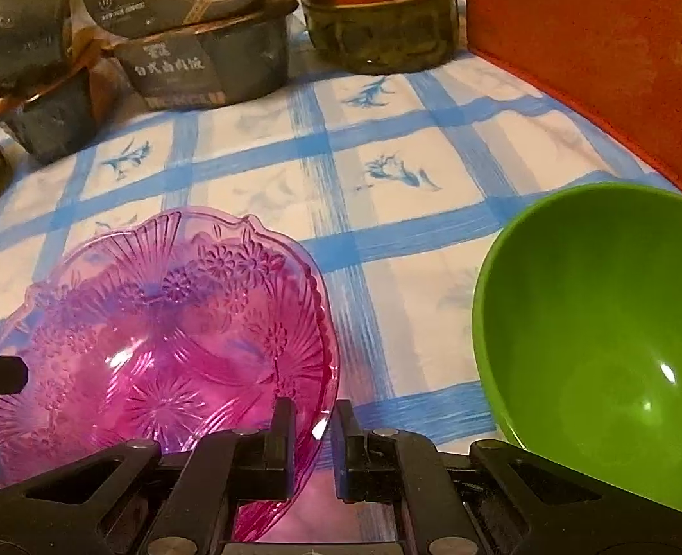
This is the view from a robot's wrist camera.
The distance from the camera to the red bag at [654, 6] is 22cm.
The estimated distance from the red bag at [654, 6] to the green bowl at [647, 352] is 21cm.
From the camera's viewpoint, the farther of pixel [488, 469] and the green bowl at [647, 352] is the green bowl at [647, 352].
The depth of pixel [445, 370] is 23cm.
